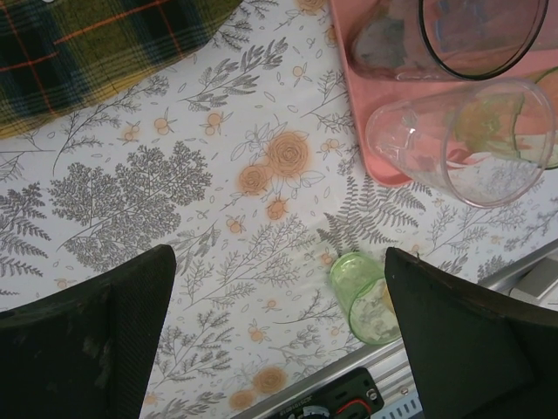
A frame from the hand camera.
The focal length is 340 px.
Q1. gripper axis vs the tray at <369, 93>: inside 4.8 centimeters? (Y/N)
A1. N

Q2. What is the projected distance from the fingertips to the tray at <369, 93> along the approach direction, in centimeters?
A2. 22.0 centimeters

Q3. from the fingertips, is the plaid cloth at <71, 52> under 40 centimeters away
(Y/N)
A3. Y

